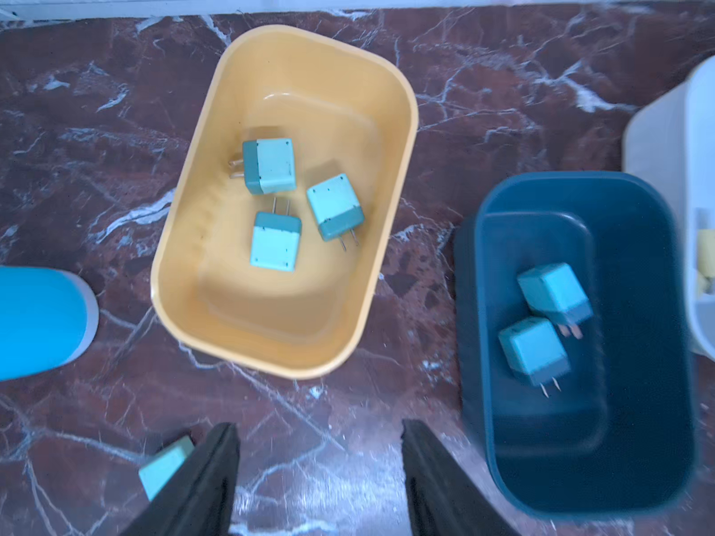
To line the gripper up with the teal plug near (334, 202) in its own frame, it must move fifteen millimetres up.
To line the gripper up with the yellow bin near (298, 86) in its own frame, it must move one hundred two millimetres up.
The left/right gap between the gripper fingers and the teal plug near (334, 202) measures fourteen millimetres to the right.
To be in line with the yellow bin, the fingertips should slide nineteen millimetres to the left.
